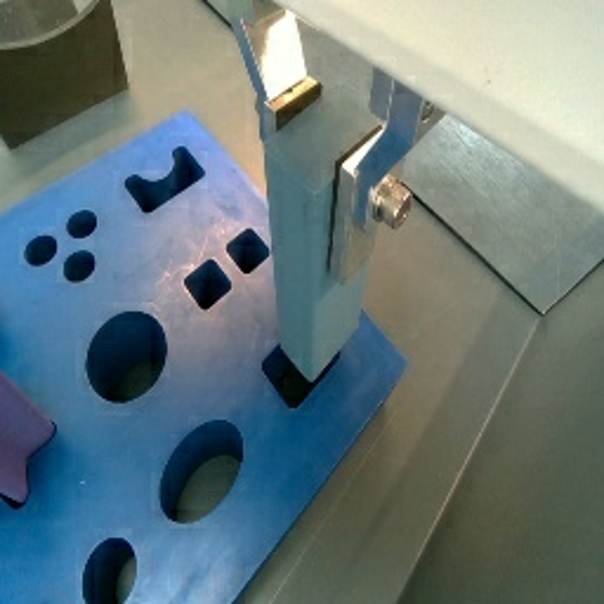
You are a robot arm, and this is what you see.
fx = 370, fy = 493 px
[request] For the surface at x=279, y=100 and the surface at x=199, y=46, whose distance to the camera is larger?
[reply] the surface at x=199, y=46
[request] Any idea how far the surface at x=286, y=36 is from the surface at x=279, y=100?
[reply] approximately 1.5 centimetres
[request] How far is the surface at x=286, y=36 from me, looking through this camera?
[reply] approximately 11.9 centimetres
[request] Give the 3D distance separating the surface at x=95, y=31 and the surface at x=593, y=258.
[reply] approximately 45.3 centimetres
[request] How much more remote from the camera is the surface at x=95, y=31 than the surface at x=194, y=343?
[reply] approximately 11.6 centimetres
[request] Give me the depth of the surface at x=510, y=215.
[reply] approximately 32.2 centimetres
[request] What distance separates the surface at x=593, y=258 from the camera?
[reply] approximately 29.7 centimetres
